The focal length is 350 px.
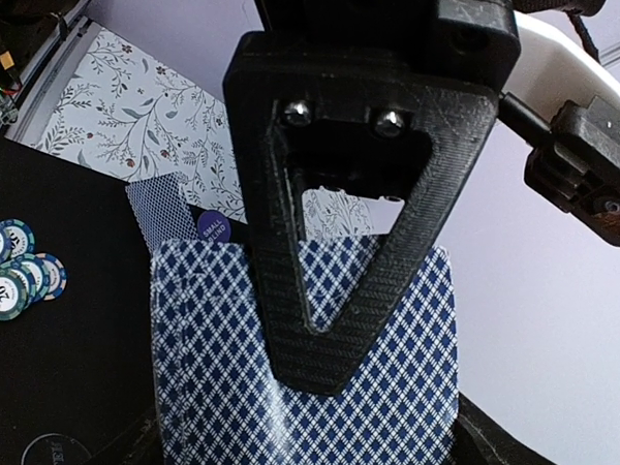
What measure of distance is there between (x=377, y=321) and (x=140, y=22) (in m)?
0.584

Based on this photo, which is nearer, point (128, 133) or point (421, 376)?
point (421, 376)

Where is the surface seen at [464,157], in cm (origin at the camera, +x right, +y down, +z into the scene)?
(3.4, -1.7, 7.2)

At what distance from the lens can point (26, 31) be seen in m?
0.224

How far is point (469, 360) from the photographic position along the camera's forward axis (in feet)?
1.982

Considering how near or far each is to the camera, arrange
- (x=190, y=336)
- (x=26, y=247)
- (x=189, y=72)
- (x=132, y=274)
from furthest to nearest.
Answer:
(x=189, y=72) → (x=132, y=274) → (x=26, y=247) → (x=190, y=336)

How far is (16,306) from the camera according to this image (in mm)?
195

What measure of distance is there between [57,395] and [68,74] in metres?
0.340

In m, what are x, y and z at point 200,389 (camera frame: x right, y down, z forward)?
(-0.023, 0.033, 0.068)

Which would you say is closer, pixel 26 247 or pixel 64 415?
pixel 64 415

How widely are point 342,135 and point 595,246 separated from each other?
2.224 feet

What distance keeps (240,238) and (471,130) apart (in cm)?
38.9

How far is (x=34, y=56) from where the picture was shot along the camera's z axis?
0.912 ft

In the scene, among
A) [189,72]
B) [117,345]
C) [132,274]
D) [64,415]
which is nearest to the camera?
[64,415]

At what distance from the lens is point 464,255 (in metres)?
0.683

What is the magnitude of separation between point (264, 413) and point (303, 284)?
3.0 cm

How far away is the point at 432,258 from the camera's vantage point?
0.079m

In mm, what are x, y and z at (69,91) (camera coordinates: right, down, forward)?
(-270, -158, 310)

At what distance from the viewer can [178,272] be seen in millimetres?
73

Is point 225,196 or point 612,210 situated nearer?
point 612,210

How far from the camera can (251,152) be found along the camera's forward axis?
3.13 inches

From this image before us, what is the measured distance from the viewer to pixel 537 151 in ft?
0.286

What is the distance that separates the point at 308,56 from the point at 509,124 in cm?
6.2
